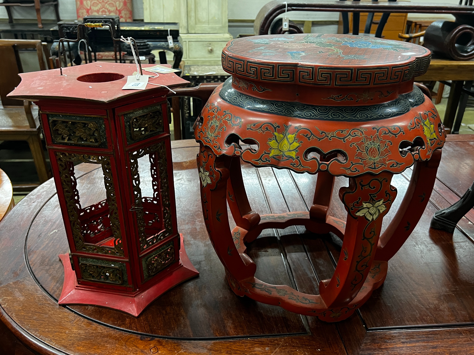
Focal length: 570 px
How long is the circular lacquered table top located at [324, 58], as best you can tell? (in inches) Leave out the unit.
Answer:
13.0
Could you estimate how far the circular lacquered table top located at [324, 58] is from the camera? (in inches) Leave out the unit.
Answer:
35.7
